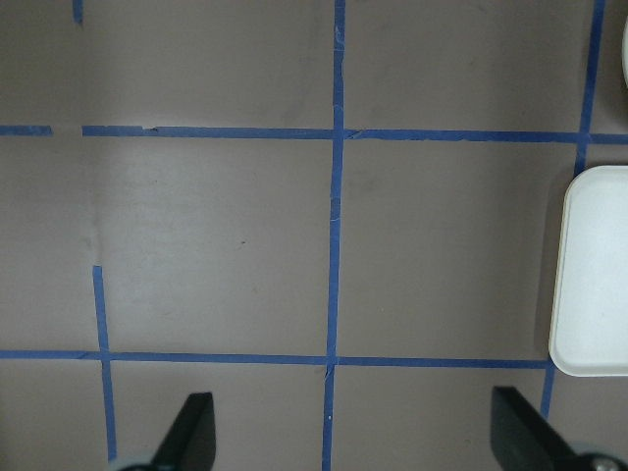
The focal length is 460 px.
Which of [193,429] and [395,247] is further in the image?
[395,247]

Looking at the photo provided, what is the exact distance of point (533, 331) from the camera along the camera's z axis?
1.591 ft

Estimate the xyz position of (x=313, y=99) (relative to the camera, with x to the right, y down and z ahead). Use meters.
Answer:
(-0.002, -0.130, 0.437)

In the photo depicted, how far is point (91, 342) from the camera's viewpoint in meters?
0.494

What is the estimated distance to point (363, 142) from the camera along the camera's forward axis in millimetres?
446

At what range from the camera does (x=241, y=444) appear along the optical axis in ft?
1.701

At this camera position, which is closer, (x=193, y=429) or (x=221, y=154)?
(x=193, y=429)

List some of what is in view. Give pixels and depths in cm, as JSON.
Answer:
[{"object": "white rectangular tray", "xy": [593, 274], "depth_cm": 46.9}]

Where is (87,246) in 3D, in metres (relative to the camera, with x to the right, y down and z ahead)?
(-0.236, 0.012, 0.471)

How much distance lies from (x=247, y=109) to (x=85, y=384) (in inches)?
13.76

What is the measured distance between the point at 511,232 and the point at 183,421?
1.357 feet

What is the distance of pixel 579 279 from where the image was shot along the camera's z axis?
1.541 ft

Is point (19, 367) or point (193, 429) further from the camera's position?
point (19, 367)

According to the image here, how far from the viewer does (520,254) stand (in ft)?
1.532

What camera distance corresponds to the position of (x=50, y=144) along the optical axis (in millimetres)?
450

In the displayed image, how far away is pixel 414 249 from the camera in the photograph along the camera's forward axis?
1.534ft

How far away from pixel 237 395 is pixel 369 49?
38.5 cm

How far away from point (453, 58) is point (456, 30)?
0.95 inches
